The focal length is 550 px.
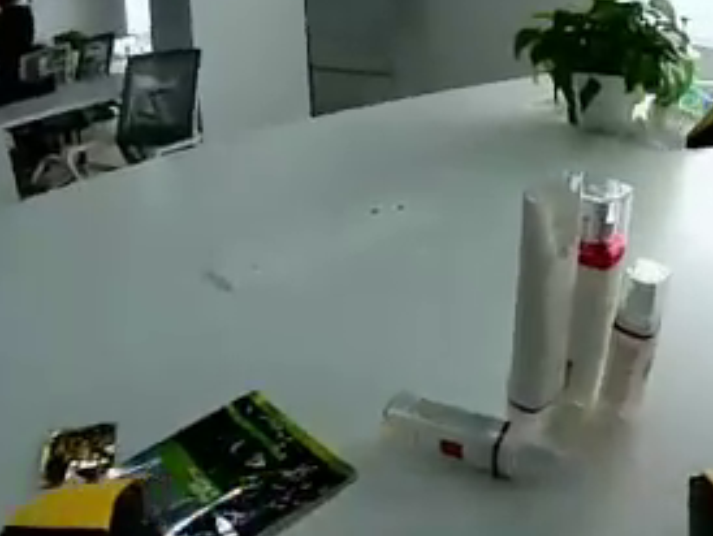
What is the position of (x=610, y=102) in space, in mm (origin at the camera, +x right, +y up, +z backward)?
(515, 337, -1003)

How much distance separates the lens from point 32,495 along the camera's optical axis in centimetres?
32.7

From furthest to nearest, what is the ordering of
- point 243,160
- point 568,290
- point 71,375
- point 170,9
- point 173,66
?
point 170,9, point 173,66, point 243,160, point 71,375, point 568,290

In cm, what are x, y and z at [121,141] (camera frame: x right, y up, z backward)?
(-104.0, 53.0, -220.6)

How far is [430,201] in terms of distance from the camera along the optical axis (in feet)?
2.51

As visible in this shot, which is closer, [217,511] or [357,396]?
[217,511]

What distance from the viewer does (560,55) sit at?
101.7 cm

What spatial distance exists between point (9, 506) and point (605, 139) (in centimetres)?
112.4

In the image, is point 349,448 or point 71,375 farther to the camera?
point 71,375

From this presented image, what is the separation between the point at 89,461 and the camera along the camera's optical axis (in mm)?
358

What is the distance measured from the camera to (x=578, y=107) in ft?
3.41

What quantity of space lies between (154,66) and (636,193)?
206.4cm

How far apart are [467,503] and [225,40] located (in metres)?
2.93

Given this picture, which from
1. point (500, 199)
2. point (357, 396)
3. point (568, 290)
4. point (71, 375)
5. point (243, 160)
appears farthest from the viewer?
point (243, 160)

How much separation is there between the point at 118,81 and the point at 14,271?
2390 millimetres

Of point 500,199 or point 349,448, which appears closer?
point 349,448

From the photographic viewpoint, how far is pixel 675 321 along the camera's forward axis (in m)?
0.46

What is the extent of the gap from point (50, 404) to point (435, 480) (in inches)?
12.97

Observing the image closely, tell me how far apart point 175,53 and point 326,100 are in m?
2.00

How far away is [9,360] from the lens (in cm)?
47.5

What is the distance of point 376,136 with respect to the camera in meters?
1.11

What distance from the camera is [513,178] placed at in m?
0.83

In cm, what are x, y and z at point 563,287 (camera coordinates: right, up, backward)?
(12.0, -1.2, -30.4)
